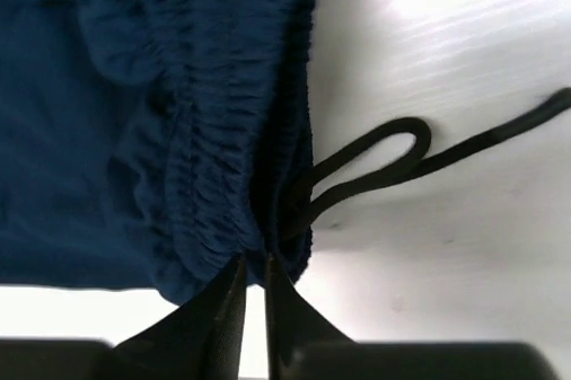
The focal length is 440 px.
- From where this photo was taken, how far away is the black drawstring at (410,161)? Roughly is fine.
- Around 7 inches
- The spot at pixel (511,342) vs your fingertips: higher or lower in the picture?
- Lower
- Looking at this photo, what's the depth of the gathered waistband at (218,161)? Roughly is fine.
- Around 6 inches
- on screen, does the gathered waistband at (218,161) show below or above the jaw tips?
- Above
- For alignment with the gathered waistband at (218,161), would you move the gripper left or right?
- Left
